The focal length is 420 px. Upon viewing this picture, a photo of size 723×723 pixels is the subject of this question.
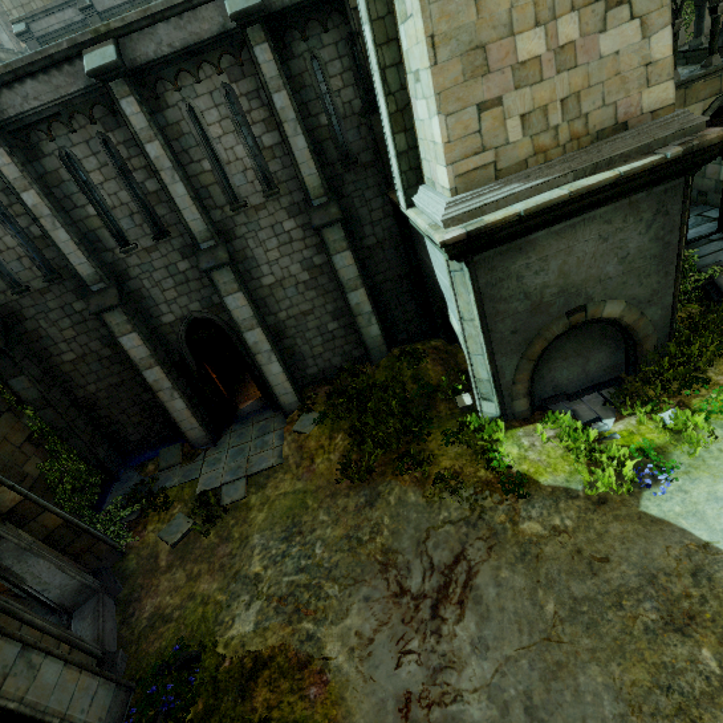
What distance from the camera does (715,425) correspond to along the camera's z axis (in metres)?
8.13

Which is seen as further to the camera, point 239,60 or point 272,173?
point 272,173

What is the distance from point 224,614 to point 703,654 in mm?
8506

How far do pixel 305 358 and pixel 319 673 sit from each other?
28.7 ft

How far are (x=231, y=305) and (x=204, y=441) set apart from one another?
187 inches

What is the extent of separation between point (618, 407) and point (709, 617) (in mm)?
4577

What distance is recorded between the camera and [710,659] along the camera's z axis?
561 cm

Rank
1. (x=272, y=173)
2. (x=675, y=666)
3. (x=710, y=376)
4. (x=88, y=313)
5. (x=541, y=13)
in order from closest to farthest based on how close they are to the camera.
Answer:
(x=675, y=666), (x=541, y=13), (x=710, y=376), (x=272, y=173), (x=88, y=313)

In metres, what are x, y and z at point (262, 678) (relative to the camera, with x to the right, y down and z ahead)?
(-1.79, 5.75, 7.63)

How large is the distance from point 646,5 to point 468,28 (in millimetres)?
2976

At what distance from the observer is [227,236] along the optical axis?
39.9 feet

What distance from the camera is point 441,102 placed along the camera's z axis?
7112 millimetres

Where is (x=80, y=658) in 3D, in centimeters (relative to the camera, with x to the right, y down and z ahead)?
(-560, 595, 862)

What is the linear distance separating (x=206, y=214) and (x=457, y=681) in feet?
38.2

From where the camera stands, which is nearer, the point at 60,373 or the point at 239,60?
the point at 239,60

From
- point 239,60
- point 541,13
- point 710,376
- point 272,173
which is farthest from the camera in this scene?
point 272,173

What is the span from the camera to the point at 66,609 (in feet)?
33.2

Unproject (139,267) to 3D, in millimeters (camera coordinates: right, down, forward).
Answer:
(-6148, -2611, 12285)

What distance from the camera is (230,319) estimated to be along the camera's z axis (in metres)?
12.4

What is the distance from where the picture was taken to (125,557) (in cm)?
1152

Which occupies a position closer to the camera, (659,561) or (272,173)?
(659,561)

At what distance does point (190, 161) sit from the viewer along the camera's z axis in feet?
36.6

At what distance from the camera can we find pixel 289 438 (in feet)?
42.5
